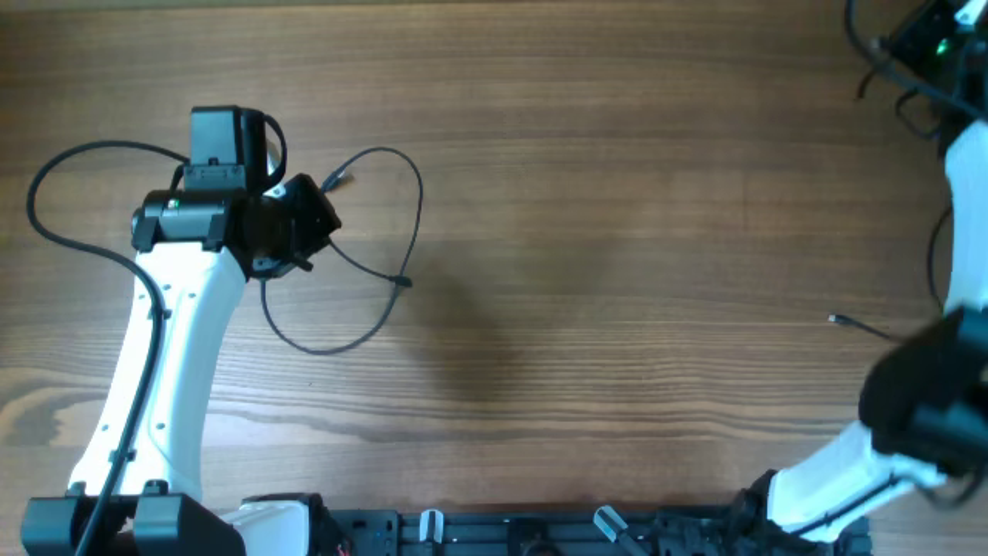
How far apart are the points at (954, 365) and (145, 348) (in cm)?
50.9
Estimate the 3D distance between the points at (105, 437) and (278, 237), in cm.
25.3
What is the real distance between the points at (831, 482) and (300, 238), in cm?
51.6
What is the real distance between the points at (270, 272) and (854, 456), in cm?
54.2
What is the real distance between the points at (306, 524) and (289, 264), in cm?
25.3
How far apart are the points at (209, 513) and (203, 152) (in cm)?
29.0
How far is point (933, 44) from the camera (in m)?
0.660
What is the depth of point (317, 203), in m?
0.687
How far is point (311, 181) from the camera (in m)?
0.689
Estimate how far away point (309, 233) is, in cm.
69.0
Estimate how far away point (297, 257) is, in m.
0.695
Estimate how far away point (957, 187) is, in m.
0.535
